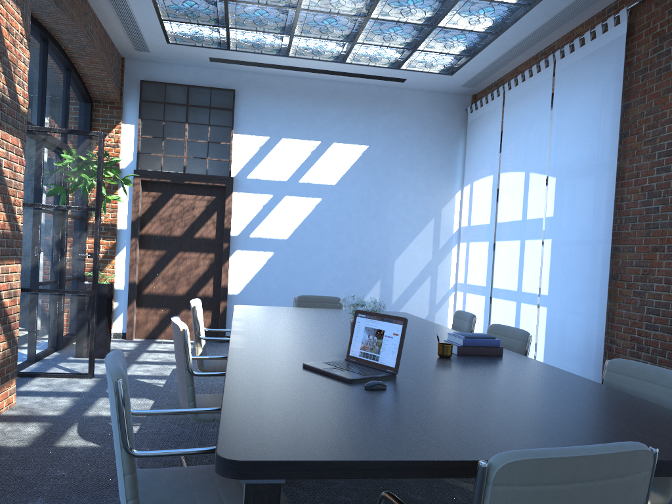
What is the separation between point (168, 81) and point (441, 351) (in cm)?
669

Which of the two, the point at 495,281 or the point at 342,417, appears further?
the point at 495,281

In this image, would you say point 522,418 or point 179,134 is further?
point 179,134

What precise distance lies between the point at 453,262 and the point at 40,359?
19.6ft

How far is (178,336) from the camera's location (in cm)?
341

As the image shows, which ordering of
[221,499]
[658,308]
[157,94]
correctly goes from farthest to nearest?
[157,94], [658,308], [221,499]

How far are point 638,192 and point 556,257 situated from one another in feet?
4.24

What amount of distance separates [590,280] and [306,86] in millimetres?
5099

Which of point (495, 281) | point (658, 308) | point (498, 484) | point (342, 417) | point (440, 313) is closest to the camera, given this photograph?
point (498, 484)

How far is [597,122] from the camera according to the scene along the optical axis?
5.67 m

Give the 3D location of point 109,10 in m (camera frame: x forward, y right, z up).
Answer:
(6.58, -2.56, 3.00)

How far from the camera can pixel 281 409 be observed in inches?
80.4

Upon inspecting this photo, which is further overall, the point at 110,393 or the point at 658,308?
the point at 658,308

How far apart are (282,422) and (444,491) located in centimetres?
195

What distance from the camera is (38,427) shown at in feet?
13.8

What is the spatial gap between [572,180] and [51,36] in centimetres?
580

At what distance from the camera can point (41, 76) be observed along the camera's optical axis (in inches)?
250

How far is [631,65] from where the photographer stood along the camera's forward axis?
5.33 m

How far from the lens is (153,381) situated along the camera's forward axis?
5.85m

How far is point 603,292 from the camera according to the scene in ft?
17.9

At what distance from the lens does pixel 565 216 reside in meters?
6.15

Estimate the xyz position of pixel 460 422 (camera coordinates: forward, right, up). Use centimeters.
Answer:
(200, 43, -51)

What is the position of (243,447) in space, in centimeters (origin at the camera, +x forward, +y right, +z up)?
(162, -26, -48)
